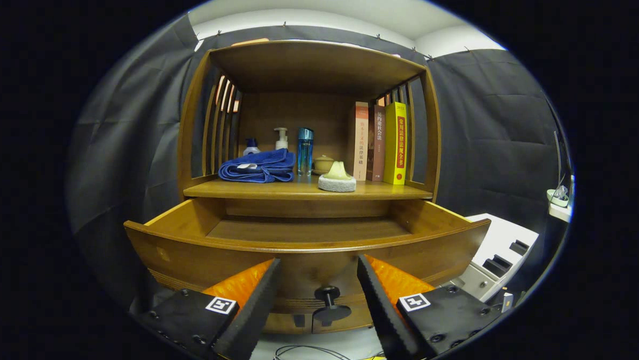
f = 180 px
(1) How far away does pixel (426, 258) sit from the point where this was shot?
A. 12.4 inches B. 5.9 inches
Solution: B
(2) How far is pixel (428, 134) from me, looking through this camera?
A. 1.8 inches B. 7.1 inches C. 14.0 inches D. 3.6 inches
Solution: C
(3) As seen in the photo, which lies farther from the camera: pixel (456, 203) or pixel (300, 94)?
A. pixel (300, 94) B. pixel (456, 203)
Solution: B
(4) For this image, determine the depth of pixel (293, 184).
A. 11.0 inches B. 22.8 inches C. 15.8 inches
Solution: C
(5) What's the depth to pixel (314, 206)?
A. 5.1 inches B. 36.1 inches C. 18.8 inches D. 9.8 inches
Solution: C
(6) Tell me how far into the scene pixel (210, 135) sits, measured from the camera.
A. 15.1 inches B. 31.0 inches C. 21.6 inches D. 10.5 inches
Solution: A
